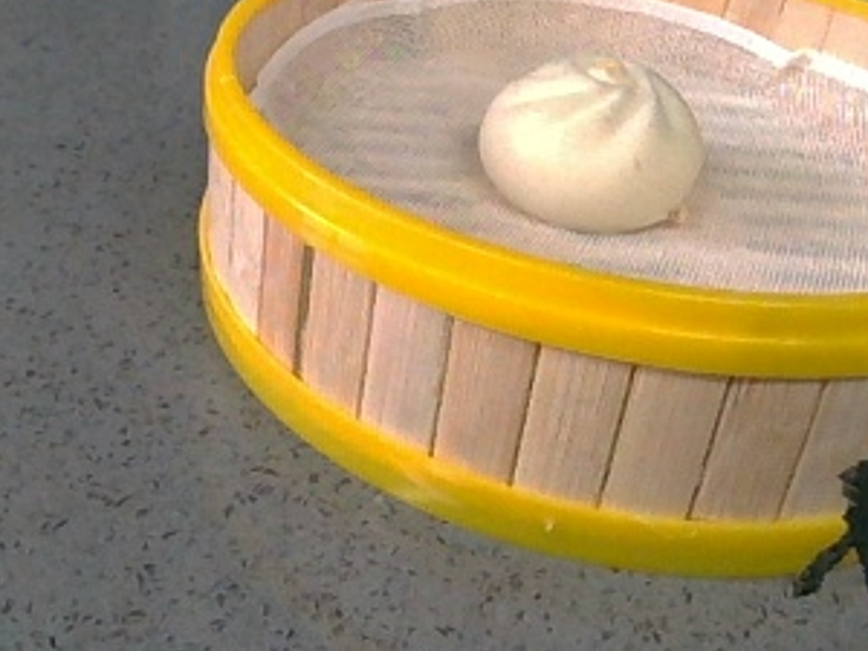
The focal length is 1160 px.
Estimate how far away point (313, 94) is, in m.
0.34
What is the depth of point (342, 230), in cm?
23.2
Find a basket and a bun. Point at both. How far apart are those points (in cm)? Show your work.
Basket: pixel (637, 409), depth ~ 21.6 cm
Bun: pixel (591, 143), depth ~ 28.8 cm
Difference across the image ~ 5.8 cm
Depth difference = 28.8 - 21.6 = 7.2 cm
Straight-line distance = sqrt(difference across the image**2 + depth difference**2) = sqrt(5.8**2 + 7.2**2) = 9.2 cm
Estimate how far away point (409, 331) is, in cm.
23.0
